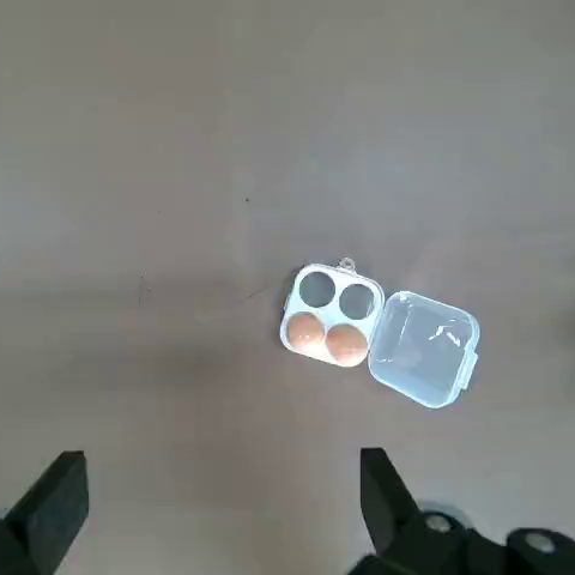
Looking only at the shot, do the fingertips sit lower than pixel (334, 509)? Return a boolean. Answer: False.
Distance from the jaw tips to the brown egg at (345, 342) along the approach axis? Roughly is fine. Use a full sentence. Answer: Projected onto the approach axis, the distance from the fingertips to the brown egg at (345, 342) comes to 0.33 metres.
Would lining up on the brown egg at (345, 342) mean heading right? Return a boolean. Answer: True
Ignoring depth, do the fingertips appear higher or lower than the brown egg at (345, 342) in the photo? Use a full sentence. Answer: The fingertips are lower in the photo.
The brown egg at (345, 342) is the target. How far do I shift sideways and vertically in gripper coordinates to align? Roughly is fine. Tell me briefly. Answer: Go 0.10 metres to the right and 0.04 metres down.
